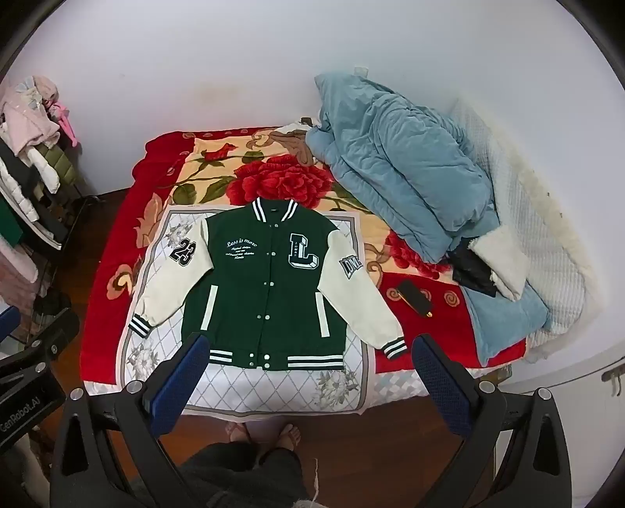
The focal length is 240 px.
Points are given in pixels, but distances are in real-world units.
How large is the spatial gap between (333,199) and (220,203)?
0.47m

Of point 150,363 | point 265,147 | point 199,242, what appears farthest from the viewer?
point 265,147

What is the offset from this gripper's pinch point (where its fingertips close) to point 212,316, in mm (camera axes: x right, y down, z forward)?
(-296, 116, 556)

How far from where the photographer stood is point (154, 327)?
2.127 ft

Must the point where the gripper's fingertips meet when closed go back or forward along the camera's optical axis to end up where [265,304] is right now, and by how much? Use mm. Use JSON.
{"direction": "forward", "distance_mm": 589}

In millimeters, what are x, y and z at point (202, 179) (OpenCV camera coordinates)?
(-494, -402, 994)

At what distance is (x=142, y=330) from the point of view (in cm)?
63.0

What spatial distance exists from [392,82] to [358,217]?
0.87 metres

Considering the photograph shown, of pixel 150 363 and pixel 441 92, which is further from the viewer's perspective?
pixel 441 92

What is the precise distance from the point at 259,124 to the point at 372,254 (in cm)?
101.8

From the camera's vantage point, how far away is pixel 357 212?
3.157ft

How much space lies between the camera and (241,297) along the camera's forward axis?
0.73m

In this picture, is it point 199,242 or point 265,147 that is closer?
point 199,242

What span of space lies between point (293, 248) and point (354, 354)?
0.40 meters

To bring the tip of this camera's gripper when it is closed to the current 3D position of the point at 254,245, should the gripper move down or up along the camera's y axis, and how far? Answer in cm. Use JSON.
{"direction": "up", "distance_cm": 10.9}

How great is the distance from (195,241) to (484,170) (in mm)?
1394

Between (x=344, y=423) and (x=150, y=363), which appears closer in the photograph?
(x=150, y=363)

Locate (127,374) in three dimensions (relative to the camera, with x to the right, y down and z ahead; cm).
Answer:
(-58.4, 34.6, 55.5)

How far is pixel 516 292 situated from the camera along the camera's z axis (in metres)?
0.68

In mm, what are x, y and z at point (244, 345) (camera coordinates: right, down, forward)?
(-185, 224, 644)

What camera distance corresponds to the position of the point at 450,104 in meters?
1.07

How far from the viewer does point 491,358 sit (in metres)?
0.66

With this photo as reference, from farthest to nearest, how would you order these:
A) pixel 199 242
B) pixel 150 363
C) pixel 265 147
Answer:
pixel 265 147, pixel 199 242, pixel 150 363

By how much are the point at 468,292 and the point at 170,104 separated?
1.76 m

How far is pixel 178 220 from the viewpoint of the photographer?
0.87m

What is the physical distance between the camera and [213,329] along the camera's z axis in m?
0.67

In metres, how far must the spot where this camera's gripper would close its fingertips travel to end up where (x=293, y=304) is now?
0.61
